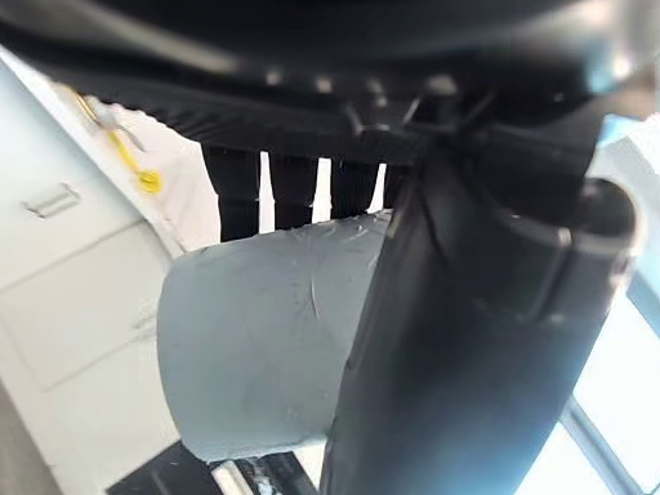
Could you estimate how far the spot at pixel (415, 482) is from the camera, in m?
I'd estimate 0.064 m.
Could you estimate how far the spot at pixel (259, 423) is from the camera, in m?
I'd estimate 0.089 m.
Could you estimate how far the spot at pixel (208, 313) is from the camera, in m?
I'd estimate 0.096 m.
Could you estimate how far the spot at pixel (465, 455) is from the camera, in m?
I'd estimate 0.060 m.
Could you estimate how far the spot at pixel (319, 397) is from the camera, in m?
I'd estimate 0.086 m.
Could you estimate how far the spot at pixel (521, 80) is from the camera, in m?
I'd estimate 0.048 m.
